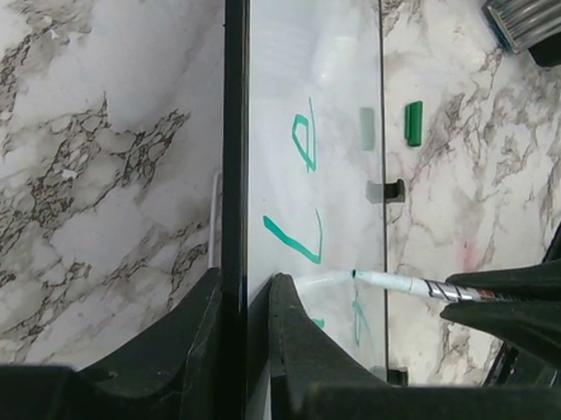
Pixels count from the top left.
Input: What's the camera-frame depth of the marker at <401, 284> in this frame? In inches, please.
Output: 10.3
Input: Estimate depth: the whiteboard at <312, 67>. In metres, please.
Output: 0.204
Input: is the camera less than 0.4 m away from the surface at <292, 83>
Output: yes
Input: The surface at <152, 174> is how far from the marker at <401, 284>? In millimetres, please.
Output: 173
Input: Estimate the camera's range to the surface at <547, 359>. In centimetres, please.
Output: 25.8
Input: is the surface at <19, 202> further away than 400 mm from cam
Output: no
